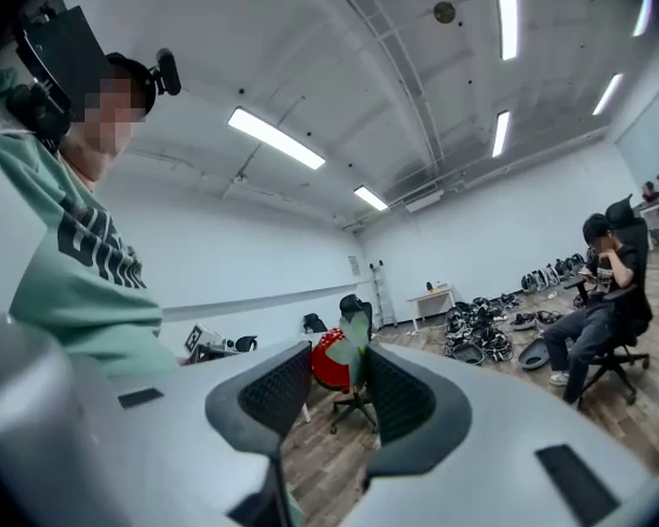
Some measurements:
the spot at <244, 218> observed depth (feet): 8.7
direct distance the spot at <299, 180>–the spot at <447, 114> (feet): 9.4
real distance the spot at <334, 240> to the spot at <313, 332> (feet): 7.4
